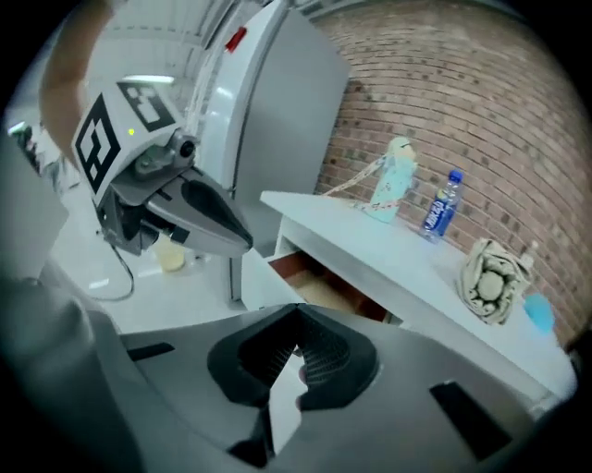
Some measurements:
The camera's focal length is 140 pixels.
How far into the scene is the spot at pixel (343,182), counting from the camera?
It's roughly 0.75 m from the lens.
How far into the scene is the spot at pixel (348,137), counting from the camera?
It's roughly 0.67 m from the lens.
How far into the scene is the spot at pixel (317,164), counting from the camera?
It's roughly 0.73 m from the lens.
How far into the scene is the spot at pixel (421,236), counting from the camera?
It's roughly 0.32 m from the lens.
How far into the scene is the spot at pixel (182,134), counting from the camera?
It's roughly 0.09 m from the lens.
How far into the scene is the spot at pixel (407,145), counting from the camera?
It's roughly 0.25 m from the lens.
